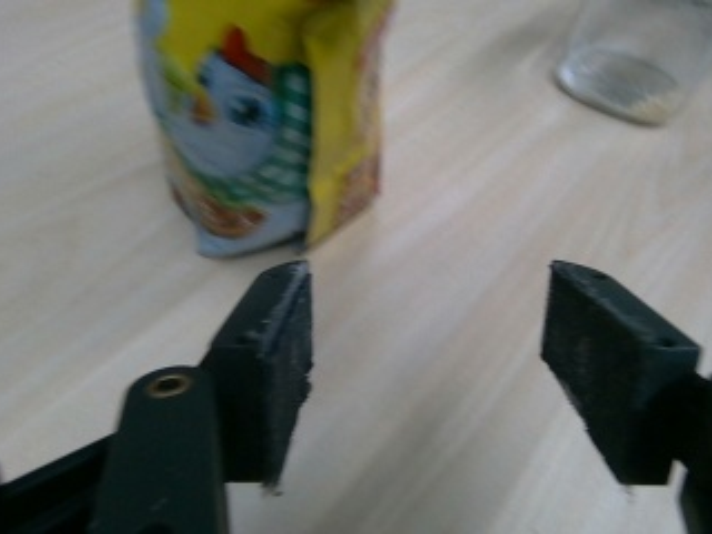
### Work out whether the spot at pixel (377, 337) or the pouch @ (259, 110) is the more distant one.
The spot at pixel (377, 337) is deeper.

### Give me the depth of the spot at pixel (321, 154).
I'd say 14.7 cm.

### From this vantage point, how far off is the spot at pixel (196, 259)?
Roughly 19.6 cm.

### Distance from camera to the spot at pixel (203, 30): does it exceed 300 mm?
no

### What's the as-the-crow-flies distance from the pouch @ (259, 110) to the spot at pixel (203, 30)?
I get 2.3 cm.

